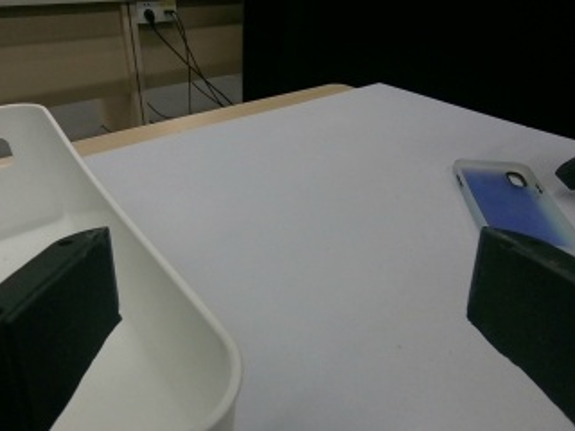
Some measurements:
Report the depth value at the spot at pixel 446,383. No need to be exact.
approximately 21 cm
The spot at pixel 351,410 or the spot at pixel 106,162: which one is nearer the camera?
the spot at pixel 351,410
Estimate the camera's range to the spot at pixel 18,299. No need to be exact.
approximately 6 cm
